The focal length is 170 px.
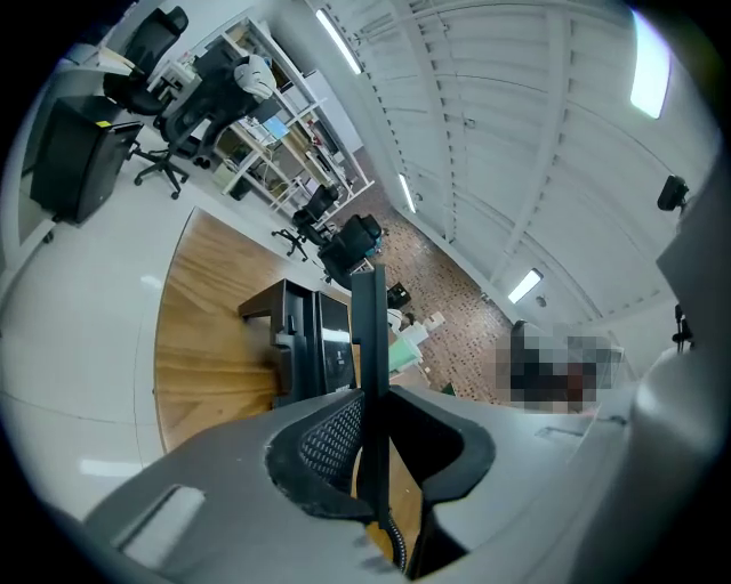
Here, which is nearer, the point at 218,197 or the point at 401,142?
the point at 218,197

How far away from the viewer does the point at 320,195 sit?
216.5 centimetres

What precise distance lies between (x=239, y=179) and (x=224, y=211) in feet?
2.169

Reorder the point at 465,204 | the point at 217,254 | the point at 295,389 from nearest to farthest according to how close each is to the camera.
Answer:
1. the point at 295,389
2. the point at 217,254
3. the point at 465,204

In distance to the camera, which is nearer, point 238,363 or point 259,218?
point 238,363

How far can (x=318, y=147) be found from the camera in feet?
7.653

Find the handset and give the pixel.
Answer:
(368,332)

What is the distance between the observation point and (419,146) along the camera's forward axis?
2.397 m

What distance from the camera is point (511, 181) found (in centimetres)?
147.5

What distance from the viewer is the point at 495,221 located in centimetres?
220.6

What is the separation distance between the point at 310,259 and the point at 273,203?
1.292 metres

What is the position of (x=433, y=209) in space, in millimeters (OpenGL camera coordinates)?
(1545, 1979, -3652)

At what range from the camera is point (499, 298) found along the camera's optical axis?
291.7 cm

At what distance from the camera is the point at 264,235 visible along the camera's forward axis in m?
1.894

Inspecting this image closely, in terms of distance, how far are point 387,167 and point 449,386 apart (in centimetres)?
479.9

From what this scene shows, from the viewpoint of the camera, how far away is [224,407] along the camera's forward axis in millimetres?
100

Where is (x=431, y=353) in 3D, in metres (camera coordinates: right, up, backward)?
(1.259, -1.173, -3.188)

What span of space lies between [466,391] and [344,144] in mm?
5029
